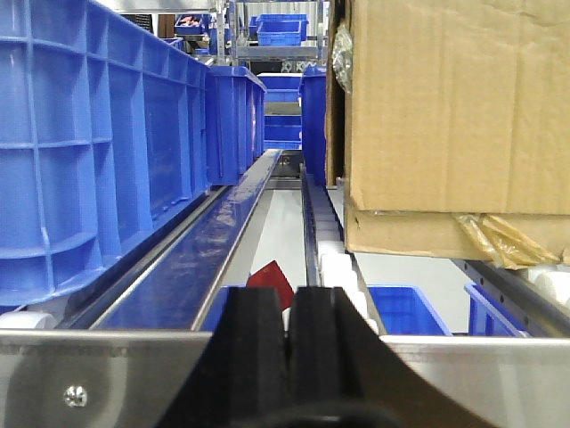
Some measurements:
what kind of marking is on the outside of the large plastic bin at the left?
raised ribs in a grid
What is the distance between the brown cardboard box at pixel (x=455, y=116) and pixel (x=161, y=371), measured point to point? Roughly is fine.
about 9 inches
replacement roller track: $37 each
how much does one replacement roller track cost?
one replacement roller track costs $37.
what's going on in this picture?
a dark gripper points down roller tracks on a metal rack, with plastic bins on the left and a cardboard box on the right.
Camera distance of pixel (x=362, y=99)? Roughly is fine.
about 12 inches
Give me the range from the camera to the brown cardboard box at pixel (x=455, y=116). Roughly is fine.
about 11 inches
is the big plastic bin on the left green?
no, it's blue
